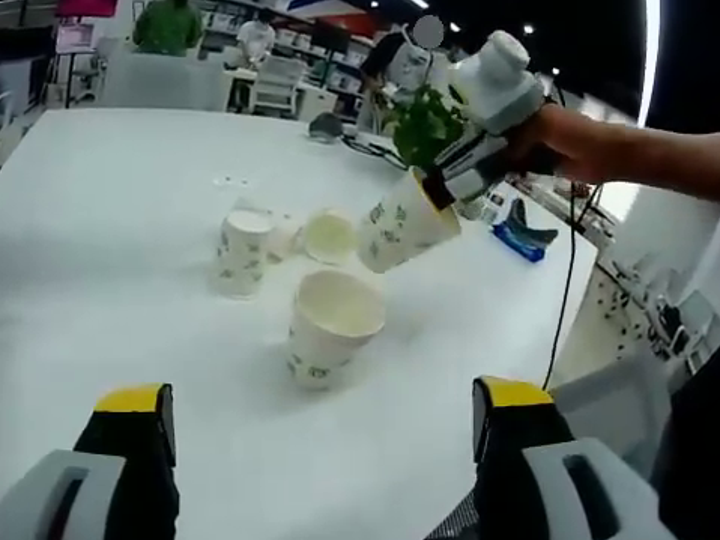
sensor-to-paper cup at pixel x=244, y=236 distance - 31.6 centimetres
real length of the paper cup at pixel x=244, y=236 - 9.8 centimetres
